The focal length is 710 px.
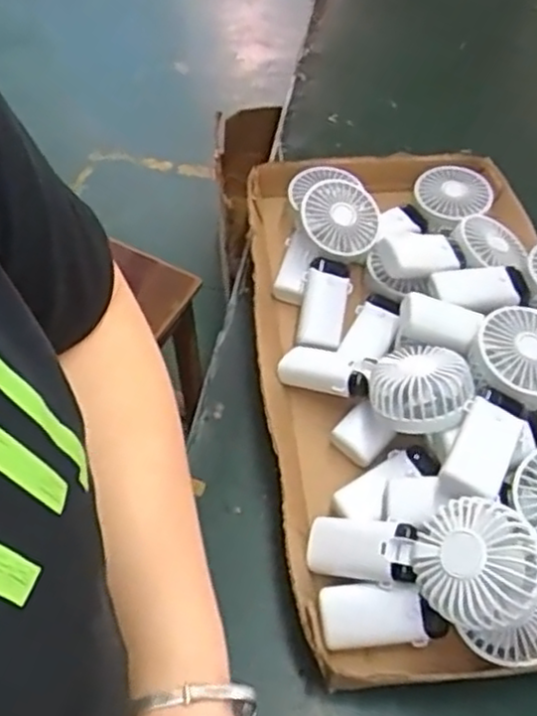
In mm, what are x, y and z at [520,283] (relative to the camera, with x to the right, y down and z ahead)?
(250, -74, 696)

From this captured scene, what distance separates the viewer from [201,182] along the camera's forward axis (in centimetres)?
181.3

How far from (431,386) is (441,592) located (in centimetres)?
16.6

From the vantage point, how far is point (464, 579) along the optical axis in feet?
1.597

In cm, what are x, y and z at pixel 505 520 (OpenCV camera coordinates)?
(16.4, 11.2, 49.5)

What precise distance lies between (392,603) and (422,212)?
436 mm

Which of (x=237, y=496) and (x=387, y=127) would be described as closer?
(x=237, y=496)

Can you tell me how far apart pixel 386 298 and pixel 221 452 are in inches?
9.04

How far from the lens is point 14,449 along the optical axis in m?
0.203

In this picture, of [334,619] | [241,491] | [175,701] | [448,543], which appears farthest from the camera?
[241,491]

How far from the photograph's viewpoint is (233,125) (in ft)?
4.964

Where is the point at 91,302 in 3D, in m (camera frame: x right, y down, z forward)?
(-0.086, -0.027, 0.345)

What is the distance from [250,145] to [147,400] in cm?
123.9

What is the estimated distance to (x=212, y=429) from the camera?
0.673 meters

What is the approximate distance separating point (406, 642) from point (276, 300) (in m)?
0.352

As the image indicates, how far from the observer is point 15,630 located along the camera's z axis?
0.194m

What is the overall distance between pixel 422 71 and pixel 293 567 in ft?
2.498

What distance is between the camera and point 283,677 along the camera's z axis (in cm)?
55.9

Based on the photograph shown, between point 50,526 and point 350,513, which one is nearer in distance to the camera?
point 50,526

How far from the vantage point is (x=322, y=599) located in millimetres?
556

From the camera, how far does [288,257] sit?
29.36 inches

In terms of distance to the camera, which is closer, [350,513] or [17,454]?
[17,454]

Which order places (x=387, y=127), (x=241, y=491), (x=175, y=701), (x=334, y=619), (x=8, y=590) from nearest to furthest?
(x=8, y=590)
(x=175, y=701)
(x=334, y=619)
(x=241, y=491)
(x=387, y=127)
